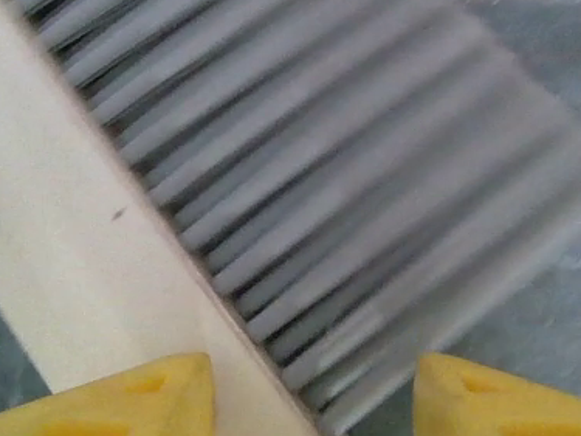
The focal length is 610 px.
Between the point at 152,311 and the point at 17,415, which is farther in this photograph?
the point at 152,311

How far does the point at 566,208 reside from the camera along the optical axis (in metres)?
0.111

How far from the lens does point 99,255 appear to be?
10.7cm

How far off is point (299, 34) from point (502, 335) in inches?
2.76

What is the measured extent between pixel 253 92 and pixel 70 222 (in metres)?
0.042

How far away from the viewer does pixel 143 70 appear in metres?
0.118

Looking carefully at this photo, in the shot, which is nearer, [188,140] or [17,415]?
[17,415]

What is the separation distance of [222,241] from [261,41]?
42 millimetres

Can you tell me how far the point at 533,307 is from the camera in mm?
111

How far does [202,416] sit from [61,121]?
57 mm

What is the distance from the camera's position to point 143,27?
119 mm

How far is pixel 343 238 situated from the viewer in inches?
4.55

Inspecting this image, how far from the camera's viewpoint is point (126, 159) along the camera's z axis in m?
0.112

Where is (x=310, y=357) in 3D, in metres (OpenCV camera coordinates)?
(0.004, 0.024, 0.108)

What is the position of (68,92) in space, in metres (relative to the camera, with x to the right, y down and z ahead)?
(-0.041, -0.023, 0.111)

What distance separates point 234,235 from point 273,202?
0.033ft

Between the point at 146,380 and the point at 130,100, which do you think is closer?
the point at 146,380

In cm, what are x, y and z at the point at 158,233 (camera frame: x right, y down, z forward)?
(-2.3, 0.2, 10.6)

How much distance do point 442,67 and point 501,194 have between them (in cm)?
2.7

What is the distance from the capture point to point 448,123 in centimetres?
11.5

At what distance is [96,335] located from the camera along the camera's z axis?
10.7 cm
